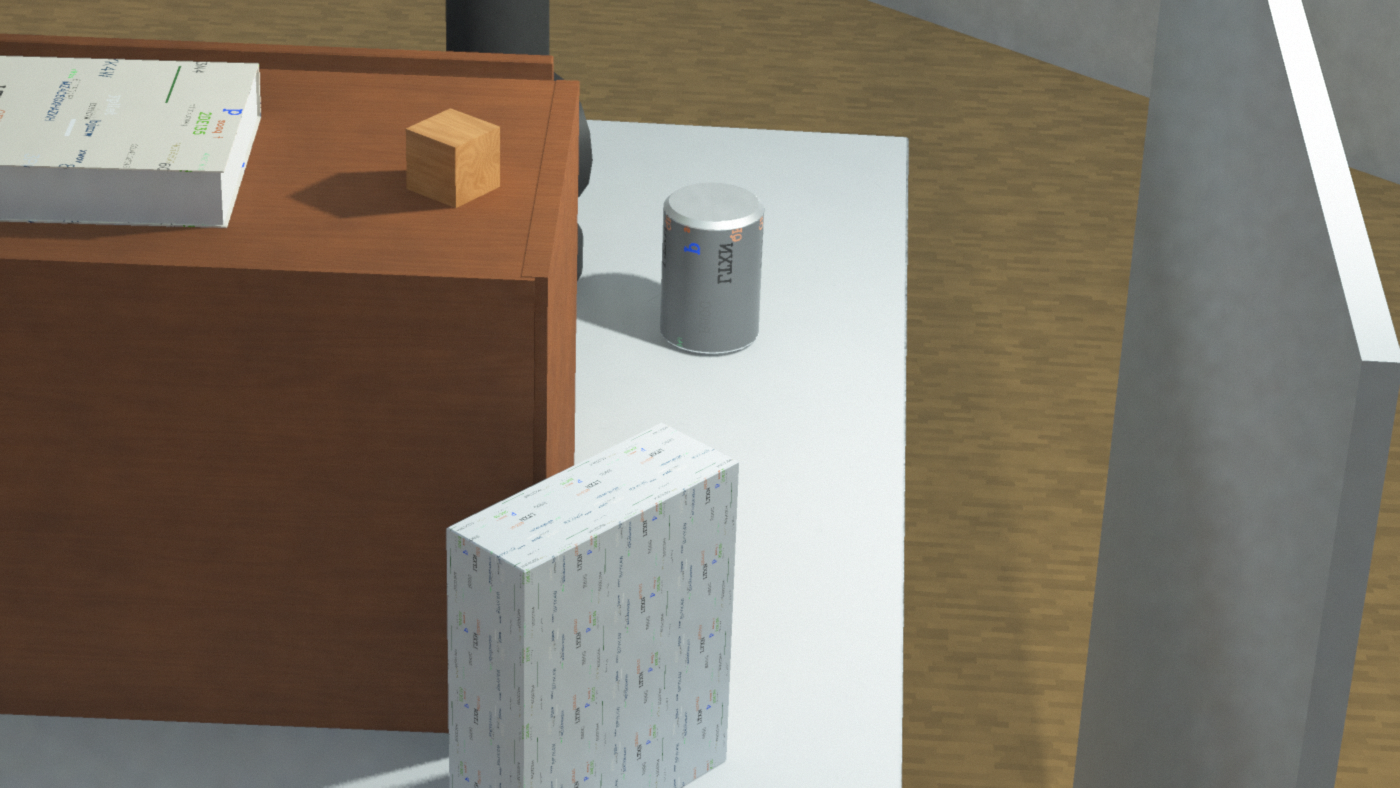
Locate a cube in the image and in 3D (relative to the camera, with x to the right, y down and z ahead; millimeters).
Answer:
(453, 157), at (-141, -135, 1759)

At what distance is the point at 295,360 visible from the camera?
172.7 centimetres

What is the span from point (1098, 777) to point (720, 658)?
99.4 centimetres

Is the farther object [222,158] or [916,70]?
[916,70]

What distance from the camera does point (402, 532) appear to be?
1.780 m

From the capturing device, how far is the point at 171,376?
1.734m

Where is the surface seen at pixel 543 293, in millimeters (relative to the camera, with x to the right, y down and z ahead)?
(-87, -56, 1705)

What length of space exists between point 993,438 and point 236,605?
7.420 ft

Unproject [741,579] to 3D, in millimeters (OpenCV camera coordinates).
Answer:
(27, 121, 2008)

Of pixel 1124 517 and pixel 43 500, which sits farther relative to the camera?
pixel 1124 517

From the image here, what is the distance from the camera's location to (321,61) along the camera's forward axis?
200.9 centimetres

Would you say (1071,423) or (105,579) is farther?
(1071,423)

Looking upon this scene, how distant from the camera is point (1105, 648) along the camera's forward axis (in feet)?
8.891

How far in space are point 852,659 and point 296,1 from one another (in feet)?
11.316

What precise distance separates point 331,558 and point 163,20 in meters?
3.451

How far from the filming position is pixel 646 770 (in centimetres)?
177.5

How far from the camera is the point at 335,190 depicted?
5.870 feet

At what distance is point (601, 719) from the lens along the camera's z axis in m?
1.724
